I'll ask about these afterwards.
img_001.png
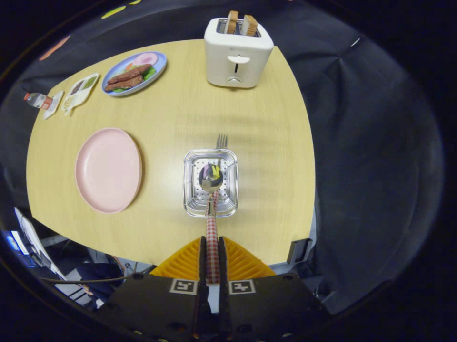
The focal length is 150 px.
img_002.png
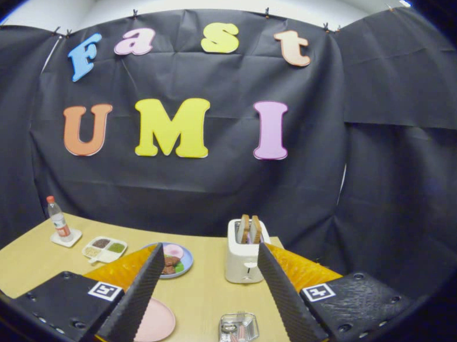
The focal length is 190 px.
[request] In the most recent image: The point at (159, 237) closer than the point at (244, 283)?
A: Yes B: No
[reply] B
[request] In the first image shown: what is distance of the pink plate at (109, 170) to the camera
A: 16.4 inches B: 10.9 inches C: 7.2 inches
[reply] B
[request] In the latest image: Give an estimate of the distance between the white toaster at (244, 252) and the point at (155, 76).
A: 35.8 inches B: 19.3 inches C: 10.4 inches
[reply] A
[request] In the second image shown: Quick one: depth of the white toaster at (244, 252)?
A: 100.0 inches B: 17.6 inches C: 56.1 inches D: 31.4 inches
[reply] B
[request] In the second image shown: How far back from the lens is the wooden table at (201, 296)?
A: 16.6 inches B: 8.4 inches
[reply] A
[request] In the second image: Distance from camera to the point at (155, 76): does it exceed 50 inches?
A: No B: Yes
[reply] A
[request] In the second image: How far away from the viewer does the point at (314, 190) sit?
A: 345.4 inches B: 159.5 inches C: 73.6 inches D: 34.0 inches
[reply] D
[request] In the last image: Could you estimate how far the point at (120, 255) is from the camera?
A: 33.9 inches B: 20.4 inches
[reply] B
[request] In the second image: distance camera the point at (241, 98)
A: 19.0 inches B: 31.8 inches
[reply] B
